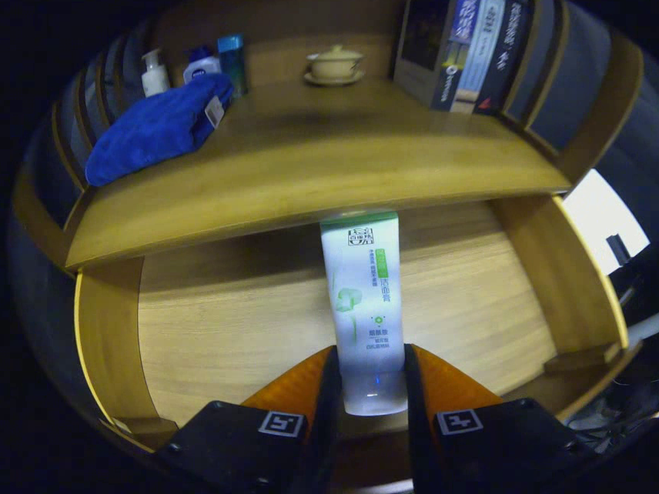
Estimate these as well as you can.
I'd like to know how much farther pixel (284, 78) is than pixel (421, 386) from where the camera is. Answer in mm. 226 mm
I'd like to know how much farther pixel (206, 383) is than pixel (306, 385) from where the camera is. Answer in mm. 100 mm
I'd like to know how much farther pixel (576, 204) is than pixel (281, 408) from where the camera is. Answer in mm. 117 mm
